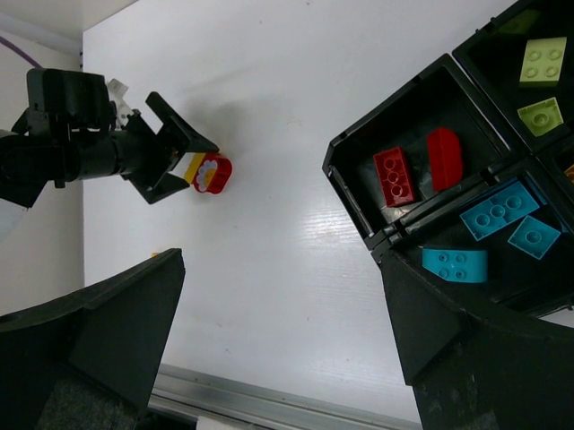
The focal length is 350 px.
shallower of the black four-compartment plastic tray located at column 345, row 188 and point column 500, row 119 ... point column 500, row 119
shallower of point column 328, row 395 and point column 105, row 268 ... point column 328, row 395
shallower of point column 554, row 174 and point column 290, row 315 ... point column 554, row 174
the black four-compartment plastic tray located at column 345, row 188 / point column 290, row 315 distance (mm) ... 204
